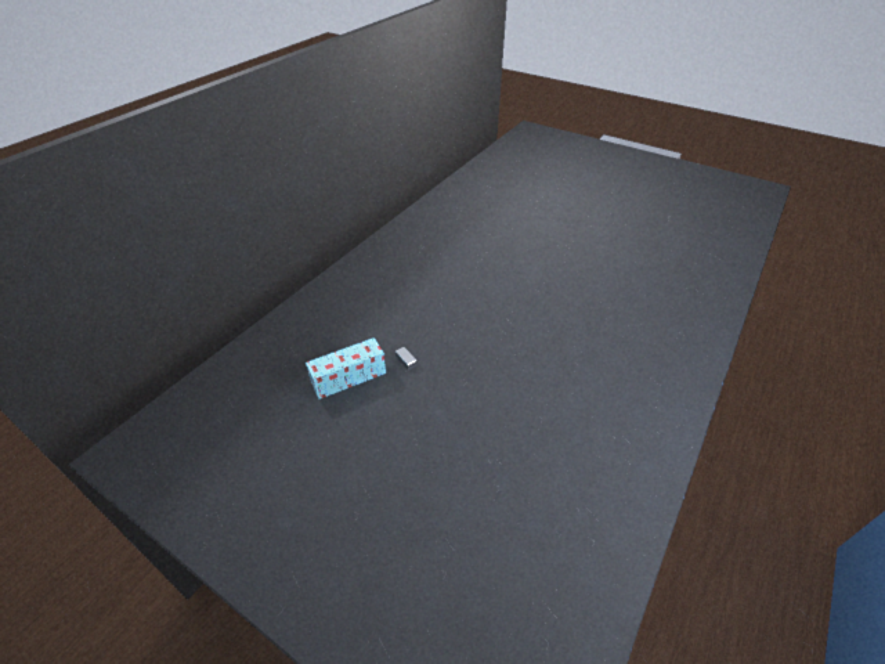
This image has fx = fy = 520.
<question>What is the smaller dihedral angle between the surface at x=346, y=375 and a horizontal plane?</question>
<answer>about 89 deg</answer>
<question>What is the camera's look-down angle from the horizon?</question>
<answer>about 44 deg</answer>
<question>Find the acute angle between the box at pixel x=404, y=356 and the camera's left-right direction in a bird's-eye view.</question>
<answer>about 54 deg</answer>
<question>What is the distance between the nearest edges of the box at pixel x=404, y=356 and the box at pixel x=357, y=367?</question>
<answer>about 0.040 m</answer>
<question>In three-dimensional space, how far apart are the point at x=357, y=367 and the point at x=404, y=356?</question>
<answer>about 0.118 m</answer>
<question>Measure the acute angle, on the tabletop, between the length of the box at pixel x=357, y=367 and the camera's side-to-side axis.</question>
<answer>about 28 deg</answer>
